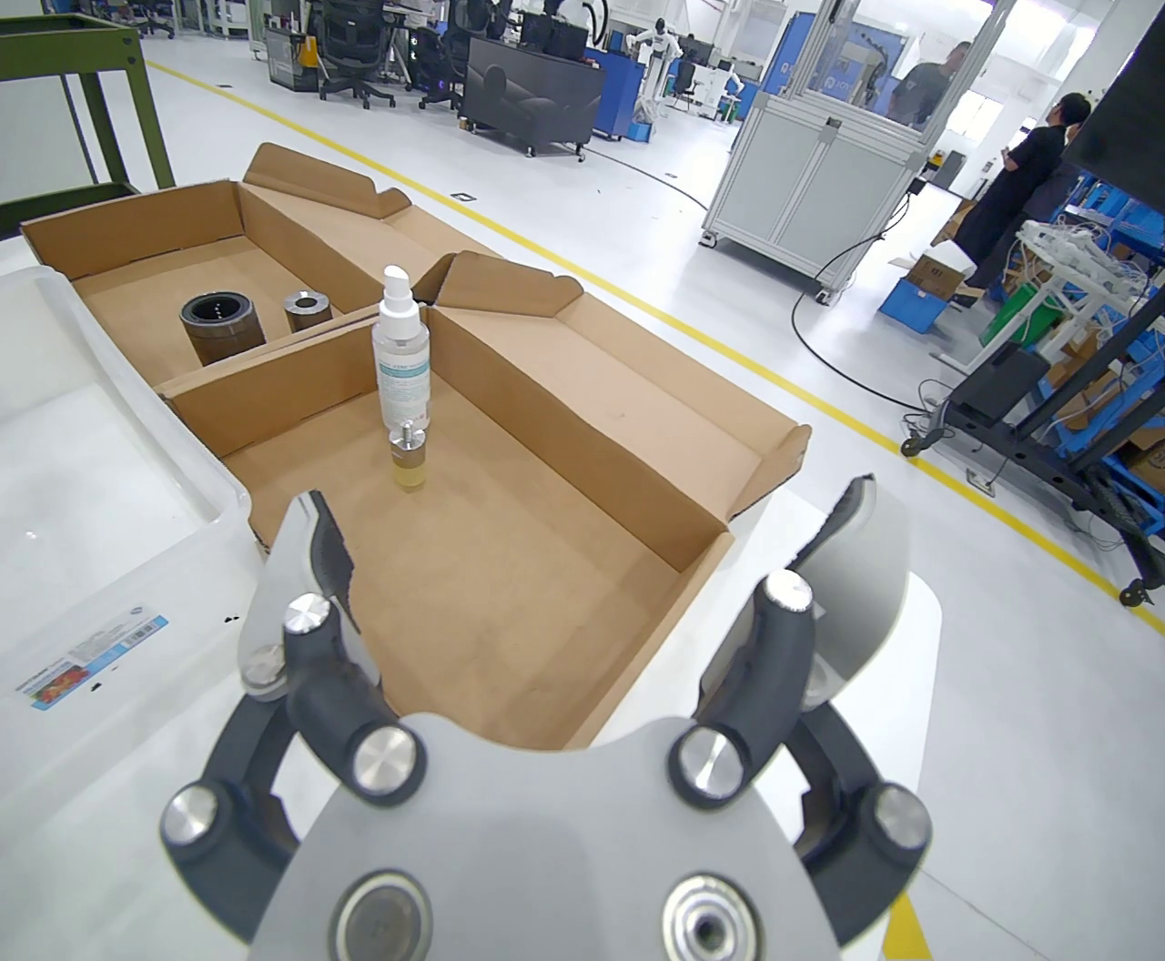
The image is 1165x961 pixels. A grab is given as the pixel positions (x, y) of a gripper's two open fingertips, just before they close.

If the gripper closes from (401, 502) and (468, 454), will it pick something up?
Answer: No

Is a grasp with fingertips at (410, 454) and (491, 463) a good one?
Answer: No

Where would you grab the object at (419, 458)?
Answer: [[383, 446], [433, 467]]

